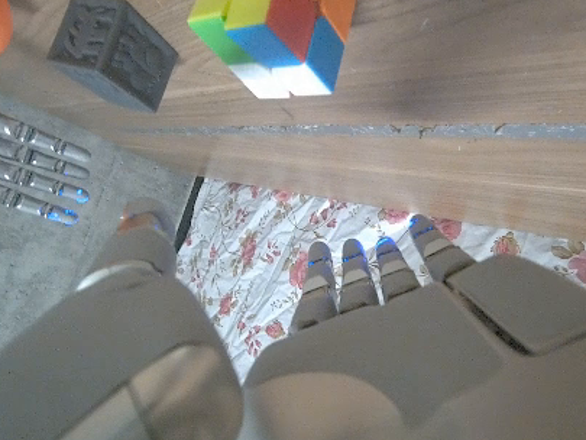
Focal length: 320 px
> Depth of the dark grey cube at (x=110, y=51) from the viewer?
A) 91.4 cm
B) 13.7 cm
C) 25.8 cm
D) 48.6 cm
C
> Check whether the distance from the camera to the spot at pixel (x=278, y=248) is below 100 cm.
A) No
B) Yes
B
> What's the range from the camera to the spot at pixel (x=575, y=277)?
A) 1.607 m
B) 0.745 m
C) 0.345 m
C
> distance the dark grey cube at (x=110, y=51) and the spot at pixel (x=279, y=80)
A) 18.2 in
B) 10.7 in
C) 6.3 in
C
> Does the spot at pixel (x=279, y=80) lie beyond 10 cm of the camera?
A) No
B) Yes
B
